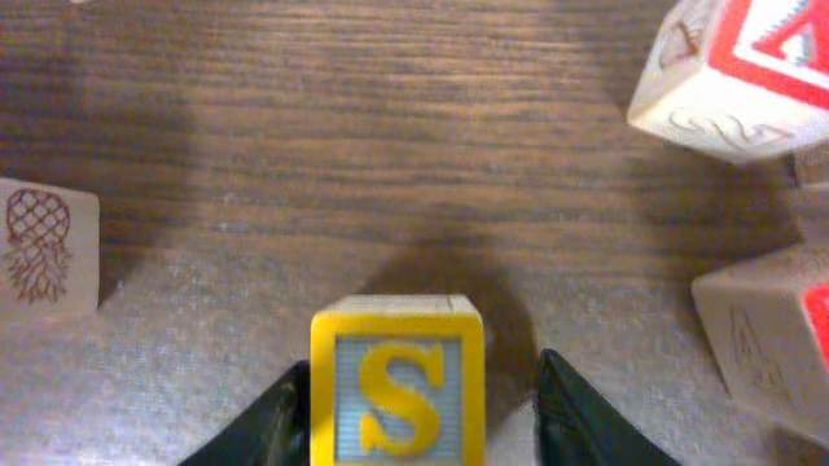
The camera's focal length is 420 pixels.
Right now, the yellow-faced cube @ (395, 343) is 0.03 m from the gripper tips.
